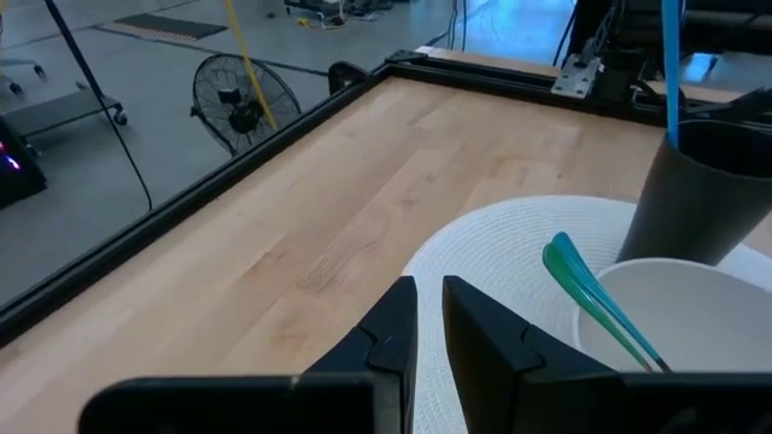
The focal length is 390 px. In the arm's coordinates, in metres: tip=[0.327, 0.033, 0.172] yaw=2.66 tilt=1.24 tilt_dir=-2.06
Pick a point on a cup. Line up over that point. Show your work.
Cup: pixel (706, 194)
Going straight down, the gripper lands: below the image
Offset right in the image ≈ 0.190 m
Offset up in the image ≈ 0.126 m
Image right, in the arm's axes = (cos(yaw), sin(yaw)) = (cos(2.66), sin(2.66)) = (-0.886, 0.463)
Image up, in the arm's axes = (-sin(yaw), cos(yaw)) = (-0.463, -0.886)
Move = offset right * image right + offset up * image up = 0.190 * (-0.886, 0.463) + 0.126 * (-0.463, -0.886) = (-0.227, -0.024) m
Target = tip + move = (0.327, 0.033) + (-0.227, -0.024) = (0.100, 0.009) m
Distance to move = sqrt((-0.227)^2 + (-0.024)^2) = 0.228 m
Lined up before moving (within 0.02 m)? 0.228 >= 0.02, so no
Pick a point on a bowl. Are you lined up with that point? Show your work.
Bowl: pixel (701, 312)
Going straight down, the gripper lands: below the image
Offset right in the image ≈ 0.198 m
Offset up in the image ≈ 0.088 m
Image right, in the arm's axes = (cos(yaw), sin(yaw)) = (cos(2.66), sin(2.66)) = (-0.886, 0.463)
Image up, in the arm's axes = (-sin(yaw), cos(yaw)) = (-0.463, -0.886)
Move = offset right * image right + offset up * image up = 0.198 * (-0.886, 0.463) + 0.088 * (-0.463, -0.886) = (-0.216, 0.014) m
Target = tip + move = (0.327, 0.033) + (-0.216, 0.014) = (0.111, 0.047) m
Distance to move = sqrt((-0.216)^2 + 0.014^2) = 0.216 m
Lined up (within 0.02 m)? 0.216 >= 0.02, so no
